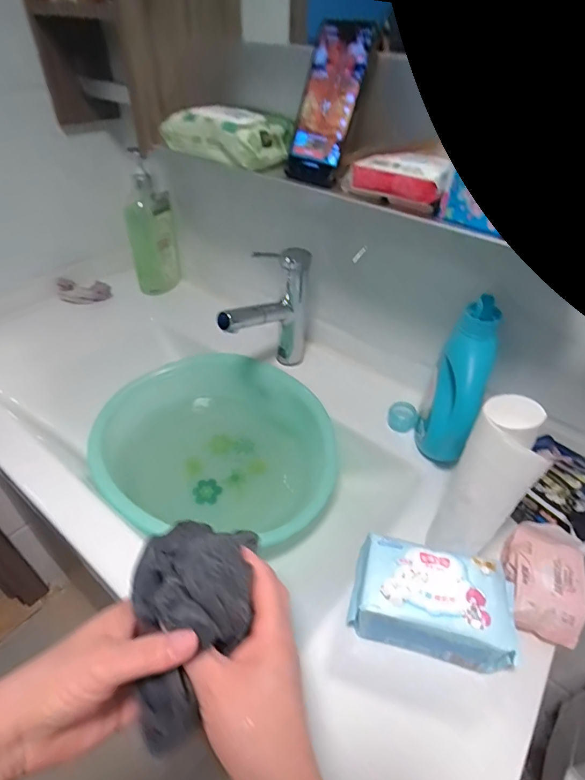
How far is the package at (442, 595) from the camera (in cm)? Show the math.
Edges: (352, 593), (517, 632)
Real size across the view: about 16.7 cm
Apparent size = sqrt((517 - 352)^2 + (632 - 593)^2) = 170 px
Focal length: about 420 px
Depth = focal length * real size / apparent size = 420 * 16.7 / 170 = 41.3 cm
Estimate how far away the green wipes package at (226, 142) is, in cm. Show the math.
Edges: (161, 123), (289, 149)
Real size across the view: about 18.2 cm
Apparent size = sqrt((289 - 161)^2 + (149 - 123)^2) = 131 px
Depth = focal length * real size / apparent size = 420 * 18.2 / 131 = 58.4 cm
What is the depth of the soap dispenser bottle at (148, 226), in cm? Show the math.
Edges: (139, 158), (165, 293)
Real size across the view: about 28.5 cm
Apparent size = sqrt((165 - 139)^2 + (293 - 158)^2) = 137 px
Depth = focal length * real size / apparent size = 420 * 28.5 / 137 = 87.4 cm
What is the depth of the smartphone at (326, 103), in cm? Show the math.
Edges: (354, 20), (304, 182)
Real size across the view: about 20.3 cm
Apparent size = sqrt((354 - 304)^2 + (182 - 20)^2) = 170 px
Depth = focal length * real size / apparent size = 420 * 20.3 / 170 = 50.2 cm
